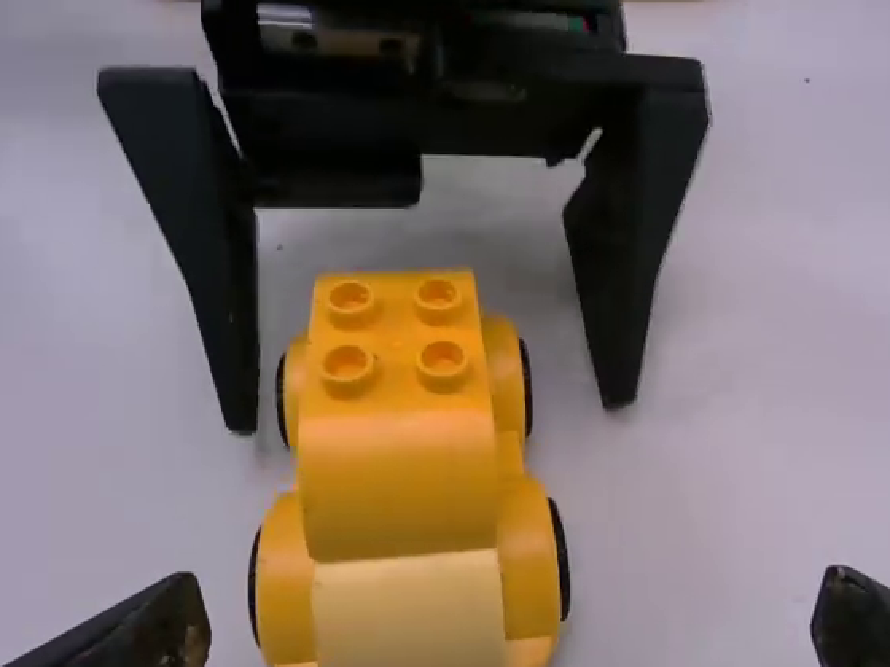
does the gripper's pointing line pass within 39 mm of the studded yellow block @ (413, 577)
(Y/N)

Y

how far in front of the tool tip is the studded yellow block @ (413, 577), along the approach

12 mm

